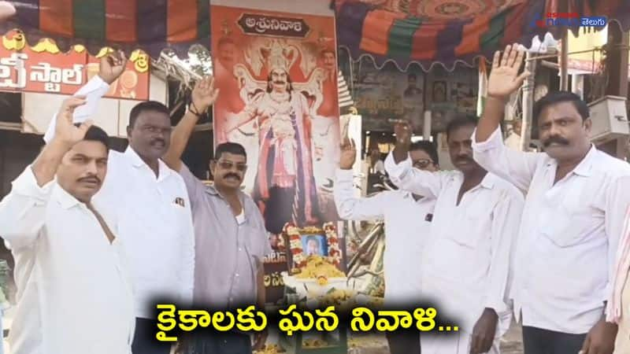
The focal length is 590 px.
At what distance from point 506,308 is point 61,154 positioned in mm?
2565

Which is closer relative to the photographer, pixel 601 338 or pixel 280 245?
pixel 601 338

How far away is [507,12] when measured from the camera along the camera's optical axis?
4.49 m

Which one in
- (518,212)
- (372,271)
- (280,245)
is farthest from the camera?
(372,271)

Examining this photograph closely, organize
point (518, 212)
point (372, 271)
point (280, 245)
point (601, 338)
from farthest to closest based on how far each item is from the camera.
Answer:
1. point (372, 271)
2. point (280, 245)
3. point (518, 212)
4. point (601, 338)

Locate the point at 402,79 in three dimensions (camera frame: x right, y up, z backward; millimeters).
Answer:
(933, 1043, -6352)

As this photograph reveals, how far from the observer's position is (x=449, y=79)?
6262mm

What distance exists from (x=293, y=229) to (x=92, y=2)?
6.75 feet

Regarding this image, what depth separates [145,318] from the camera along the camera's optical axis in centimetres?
343

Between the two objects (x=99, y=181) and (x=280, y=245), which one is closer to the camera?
(x=99, y=181)

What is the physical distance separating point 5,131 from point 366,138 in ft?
14.1

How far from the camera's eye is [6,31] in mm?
3557

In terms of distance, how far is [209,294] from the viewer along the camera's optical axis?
3811 mm

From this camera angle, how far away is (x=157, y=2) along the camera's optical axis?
385cm

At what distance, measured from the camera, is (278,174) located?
4375mm

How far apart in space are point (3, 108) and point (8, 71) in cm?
158

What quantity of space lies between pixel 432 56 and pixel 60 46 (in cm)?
275

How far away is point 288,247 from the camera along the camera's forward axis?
442 cm

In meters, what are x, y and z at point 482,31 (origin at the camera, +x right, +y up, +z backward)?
(1.31, 1.13, -4.62)

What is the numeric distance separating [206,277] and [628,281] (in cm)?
243

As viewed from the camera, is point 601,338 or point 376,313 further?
point 376,313

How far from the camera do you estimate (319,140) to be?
4.47 meters

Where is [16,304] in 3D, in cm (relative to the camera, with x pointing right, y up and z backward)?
(-135, -58, -267)
